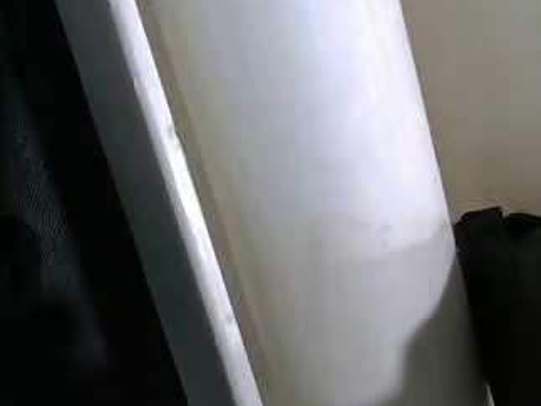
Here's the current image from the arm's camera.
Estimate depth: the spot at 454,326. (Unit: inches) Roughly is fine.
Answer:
Relative to the camera, the spot at 454,326 sits at a depth of 3 inches.
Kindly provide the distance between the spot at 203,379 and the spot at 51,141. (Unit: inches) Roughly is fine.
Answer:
The actual distance between the spot at 203,379 and the spot at 51,141 is close to 2 inches.
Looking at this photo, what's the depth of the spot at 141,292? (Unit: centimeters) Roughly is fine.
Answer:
The spot at 141,292 appears at a camera distance of 12 centimeters.
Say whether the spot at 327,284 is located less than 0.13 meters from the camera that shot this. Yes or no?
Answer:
yes
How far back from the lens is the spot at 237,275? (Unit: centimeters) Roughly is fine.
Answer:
In camera coordinates, the spot at 237,275 has a depth of 9 centimeters.
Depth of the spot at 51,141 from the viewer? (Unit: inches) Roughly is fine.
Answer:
The range from the camera to the spot at 51,141 is 5 inches.
